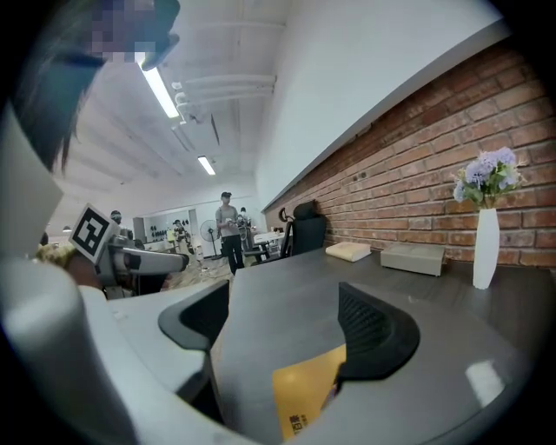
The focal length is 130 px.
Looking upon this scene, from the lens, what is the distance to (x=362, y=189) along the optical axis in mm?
710

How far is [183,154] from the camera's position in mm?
3017

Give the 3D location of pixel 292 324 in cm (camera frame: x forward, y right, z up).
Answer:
(29.3, 3.1, -28.1)

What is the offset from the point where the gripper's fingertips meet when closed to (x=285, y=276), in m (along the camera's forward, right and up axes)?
(0.504, 0.030, -0.230)

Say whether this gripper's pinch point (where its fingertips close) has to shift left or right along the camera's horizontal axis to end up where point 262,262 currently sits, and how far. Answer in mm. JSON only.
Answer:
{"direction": "left", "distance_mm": 176}

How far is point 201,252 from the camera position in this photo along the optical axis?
13.726 ft

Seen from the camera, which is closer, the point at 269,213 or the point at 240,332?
the point at 240,332

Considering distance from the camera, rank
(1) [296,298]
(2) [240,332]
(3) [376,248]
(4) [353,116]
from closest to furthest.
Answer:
1. (2) [240,332]
2. (1) [296,298]
3. (4) [353,116]
4. (3) [376,248]

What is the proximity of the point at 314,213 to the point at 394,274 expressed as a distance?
0.862 m

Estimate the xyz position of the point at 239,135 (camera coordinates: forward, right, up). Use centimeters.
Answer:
(276.4, -99.6, 203.0)

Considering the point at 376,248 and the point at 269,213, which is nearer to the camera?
the point at 376,248

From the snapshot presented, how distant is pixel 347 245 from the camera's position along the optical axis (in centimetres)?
74.2

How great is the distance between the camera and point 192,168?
12.832 ft

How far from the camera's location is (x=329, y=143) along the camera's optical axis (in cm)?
71.8

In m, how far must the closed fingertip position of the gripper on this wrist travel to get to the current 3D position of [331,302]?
0.354

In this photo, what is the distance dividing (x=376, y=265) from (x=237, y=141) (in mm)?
3693

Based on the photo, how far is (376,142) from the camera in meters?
0.537

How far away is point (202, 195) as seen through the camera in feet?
14.076

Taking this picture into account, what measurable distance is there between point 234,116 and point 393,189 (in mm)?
2887

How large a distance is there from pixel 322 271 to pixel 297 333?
360 mm

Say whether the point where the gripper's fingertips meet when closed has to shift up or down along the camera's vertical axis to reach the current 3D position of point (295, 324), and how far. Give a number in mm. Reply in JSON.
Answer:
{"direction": "down", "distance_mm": 226}

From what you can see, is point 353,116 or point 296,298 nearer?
point 296,298

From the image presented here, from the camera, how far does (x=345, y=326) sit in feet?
0.201

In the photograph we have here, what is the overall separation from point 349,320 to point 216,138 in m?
3.205

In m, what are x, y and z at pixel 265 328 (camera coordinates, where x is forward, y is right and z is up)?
(0.293, -0.041, -0.295)

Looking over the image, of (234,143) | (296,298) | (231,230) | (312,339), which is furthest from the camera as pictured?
(234,143)

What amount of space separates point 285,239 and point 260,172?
2561 mm
